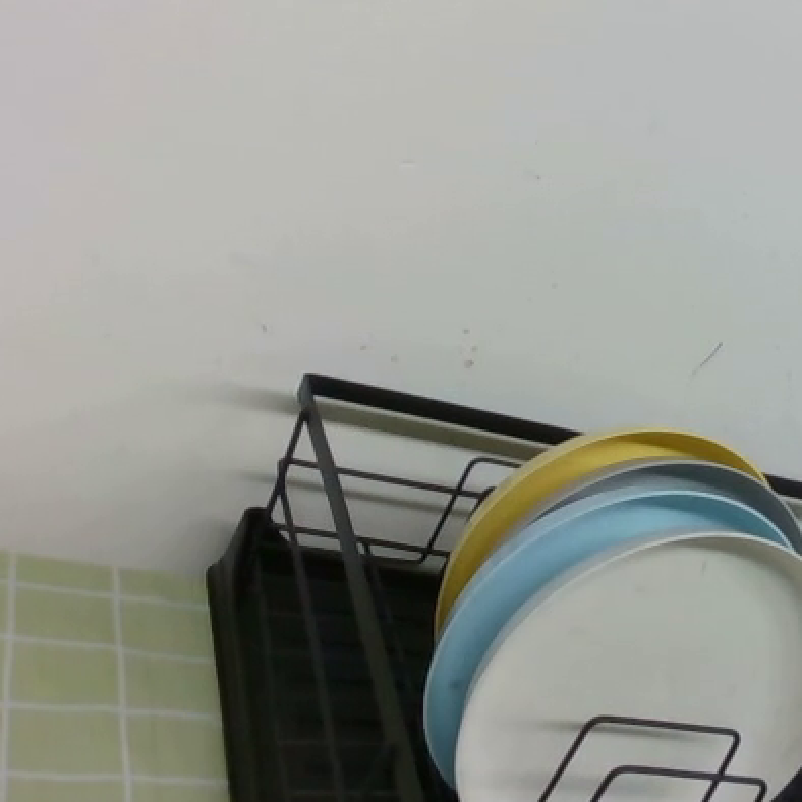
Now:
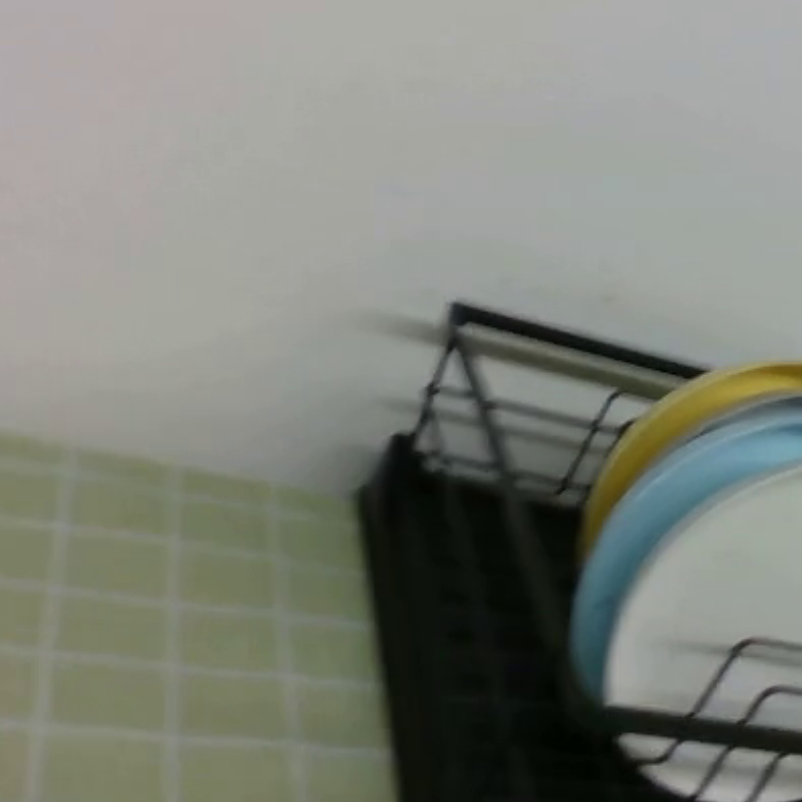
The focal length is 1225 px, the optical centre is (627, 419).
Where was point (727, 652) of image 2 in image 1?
[579, 728]
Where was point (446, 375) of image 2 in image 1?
[299, 447]
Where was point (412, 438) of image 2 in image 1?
[268, 512]
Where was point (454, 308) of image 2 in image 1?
[309, 379]
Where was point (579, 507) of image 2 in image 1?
[438, 576]
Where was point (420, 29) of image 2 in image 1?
[258, 109]
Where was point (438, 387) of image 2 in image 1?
[291, 459]
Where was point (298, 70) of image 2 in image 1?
[131, 150]
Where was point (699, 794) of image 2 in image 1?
out of view
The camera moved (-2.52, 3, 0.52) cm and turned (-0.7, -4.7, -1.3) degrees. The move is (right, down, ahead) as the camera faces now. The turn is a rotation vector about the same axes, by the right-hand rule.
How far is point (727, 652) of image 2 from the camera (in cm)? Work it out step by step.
Same point in image 1: (579, 728)
Lens distortion: small
Corrected for the turn = (579, 728) rotated by (0.7, 4.7, 1.3) degrees = (673, 712)
Disparity in y = 712 - 652 = 60 px
Pixels from centre = 712 - 419 = 293 px
Depth = (focal length * move down - pixels from centre * move ahead) / disparity = (1225 * 3 - 293 * 0.52) / 60 = (3675 - 152.36) / 60 = 3522.64 / 60 = 58.7 cm
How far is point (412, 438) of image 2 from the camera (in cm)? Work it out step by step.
Same point in image 1: (268, 512)
Lens distortion: small
Corrected for the turn = (268, 512) rotated by (0.7, 4.7, 1.3) degrees = (373, 488)
Disparity in y = 488 - 438 = 50 px
Pixels from centre = 488 - 419 = 69 px
Depth = (focal length * move down - pixels from centre * move ahead) / disparity = (1225 * 3 - 69 * 0.52) / 50 = (3675 - 35.88) / 50 = 3639.12 / 50 = 72.8 cm
